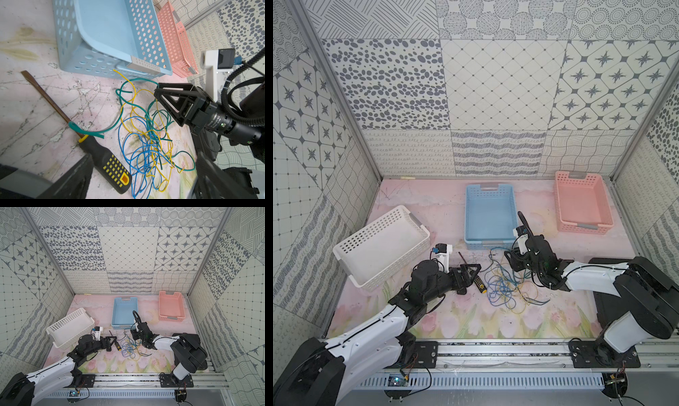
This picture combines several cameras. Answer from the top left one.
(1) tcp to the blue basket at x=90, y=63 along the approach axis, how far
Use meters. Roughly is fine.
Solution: That'd be 0.10 meters.
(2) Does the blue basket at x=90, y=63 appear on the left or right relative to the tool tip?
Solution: Left, judging by the image.
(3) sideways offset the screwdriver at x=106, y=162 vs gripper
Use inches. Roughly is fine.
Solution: For the screwdriver at x=106, y=162: 2 inches left.
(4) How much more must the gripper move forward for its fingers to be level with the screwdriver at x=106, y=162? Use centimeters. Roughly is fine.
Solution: It's 3 centimeters.
